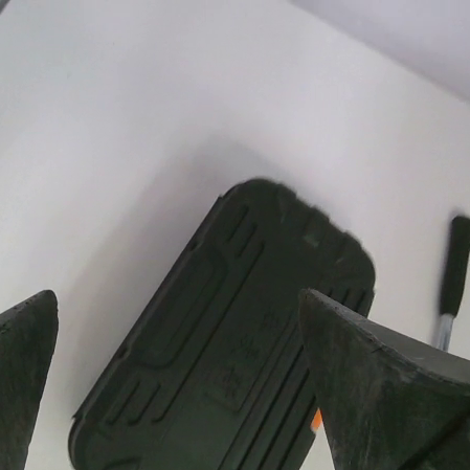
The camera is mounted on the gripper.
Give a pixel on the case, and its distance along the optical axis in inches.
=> (232, 356), 10.7 inches
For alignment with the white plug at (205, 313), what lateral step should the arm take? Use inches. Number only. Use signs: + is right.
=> not visible
